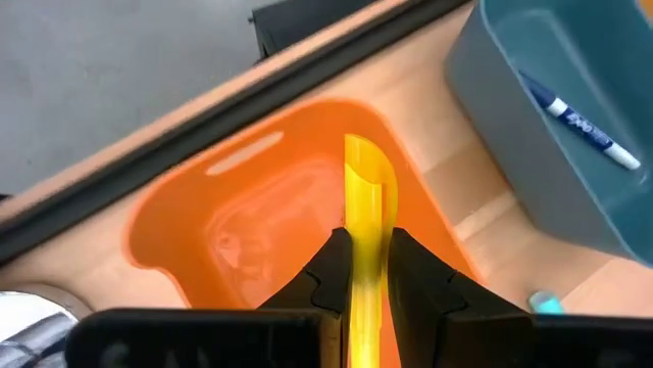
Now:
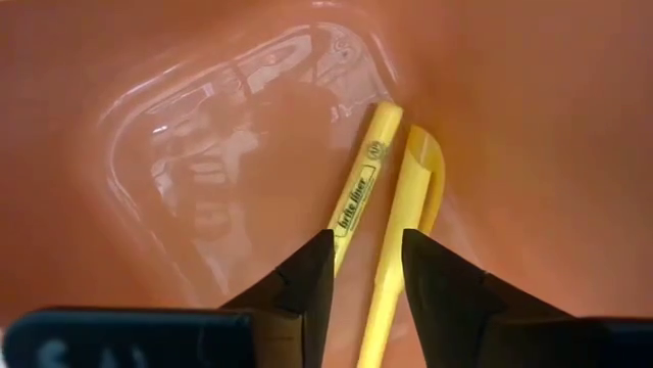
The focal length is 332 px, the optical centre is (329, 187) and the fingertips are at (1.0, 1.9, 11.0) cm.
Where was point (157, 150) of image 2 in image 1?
[235, 235]
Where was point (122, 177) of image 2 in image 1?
[218, 249]
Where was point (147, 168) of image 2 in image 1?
[229, 244]
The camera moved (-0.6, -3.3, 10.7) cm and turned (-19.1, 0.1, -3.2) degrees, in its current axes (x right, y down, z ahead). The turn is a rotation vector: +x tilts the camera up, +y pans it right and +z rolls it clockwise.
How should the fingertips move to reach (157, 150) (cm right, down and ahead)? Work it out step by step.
Match in image 1: (235, 235)
Lens distortion: small
With the camera's turn undone = (235, 235) rotated by (19.1, -0.1, 3.2) degrees = (234, 118)
Disparity in x = 234 - 157 = 77 px
Pixels from centre = 234 - 329 = -95 px
Depth = (focal length · move right - pixels from centre · move ahead) / disparity = (332 · (-0.6) - (-95) · 10.7) / 77 = (-199.2 - (-1016.5)) / 77 = 817.3 / 77 = 10.6 cm
Right of the camera = (x - centre x) · depth / focal length = (157 - 329) · 10.6 / 332 = -5.5 cm
Down from the camera = (y - centre y) · depth / focal length = (150 - 187) · 10.6 / 332 = -1.2 cm
Offset = (right, down, depth) - fingertips = (-5.5, -1.2, 10.6) - (1.0, 1.9, 11.0) = (-6.5, -3.1, -0.4) cm
Between the fingers? no
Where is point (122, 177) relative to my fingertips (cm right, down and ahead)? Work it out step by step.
Match in image 1: (218, 249)
Lens distortion: small
With the camera's turn undone = (218, 249) rotated by (19.1, -0.1, 3.2) degrees = (218, 131)
Disparity in x = 218 - 122 = 96 px
Pixels from centre = 218 - 329 = -111 px
Depth = (focal length · move right - pixels from centre · move ahead) / disparity = (332 · (-0.6) - (-111) · 10.7) / 96 = (-199.2 - (-1187.7)) / 96 = 988.5 / 96 = 10.3 cm
Right of the camera = (x - centre x) · depth / focal length = (122 - 329) · 10.3 / 332 = -6.4 cm
Down from the camera = (y - centre y) · depth / focal length = (177 - 187) · 10.3 / 332 = -0.3 cm
Offset = (right, down, depth) - fingertips = (-6.4, -0.3, 10.3) - (1.0, 1.9, 11.0) = (-7.4, -2.2, -0.7) cm
Between the fingers? no
